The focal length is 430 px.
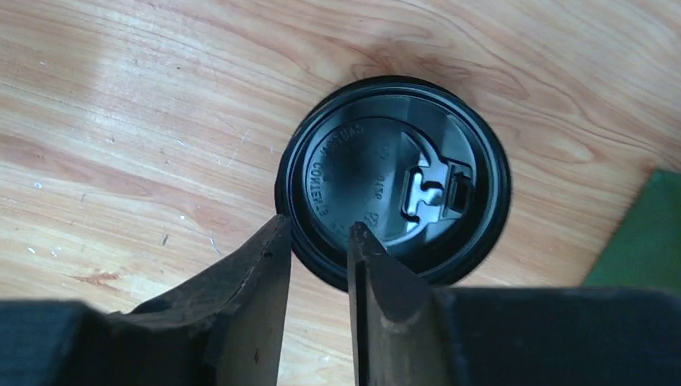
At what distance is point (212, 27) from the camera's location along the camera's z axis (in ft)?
0.57

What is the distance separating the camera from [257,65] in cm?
18.3

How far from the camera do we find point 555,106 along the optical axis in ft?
0.66

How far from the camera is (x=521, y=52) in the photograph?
18.8cm

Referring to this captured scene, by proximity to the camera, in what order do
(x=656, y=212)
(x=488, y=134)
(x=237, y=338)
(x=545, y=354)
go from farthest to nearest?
(x=656, y=212) > (x=488, y=134) > (x=237, y=338) > (x=545, y=354)

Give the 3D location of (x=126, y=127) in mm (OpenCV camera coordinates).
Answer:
(-98, -30, 193)

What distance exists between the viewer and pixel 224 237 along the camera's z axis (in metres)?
0.22

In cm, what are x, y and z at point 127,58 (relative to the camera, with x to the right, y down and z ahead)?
(-9.1, -5.7, 17.8)

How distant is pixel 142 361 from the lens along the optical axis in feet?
0.16

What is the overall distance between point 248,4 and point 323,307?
0.545 ft

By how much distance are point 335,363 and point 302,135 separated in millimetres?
167

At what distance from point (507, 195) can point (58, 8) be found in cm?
19.8

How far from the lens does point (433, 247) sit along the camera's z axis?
0.19 metres

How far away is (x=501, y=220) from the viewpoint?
181mm

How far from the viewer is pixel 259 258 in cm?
10.3

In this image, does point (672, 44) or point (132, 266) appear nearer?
point (672, 44)

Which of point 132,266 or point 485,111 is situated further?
point 132,266

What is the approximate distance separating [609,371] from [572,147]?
20.7cm

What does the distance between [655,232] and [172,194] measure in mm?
240

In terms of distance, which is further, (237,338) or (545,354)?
(237,338)

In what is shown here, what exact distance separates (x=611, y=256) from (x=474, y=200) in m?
0.11

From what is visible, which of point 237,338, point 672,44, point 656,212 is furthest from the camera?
point 656,212

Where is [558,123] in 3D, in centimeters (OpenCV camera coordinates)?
(10.5, -3.4, 20.5)
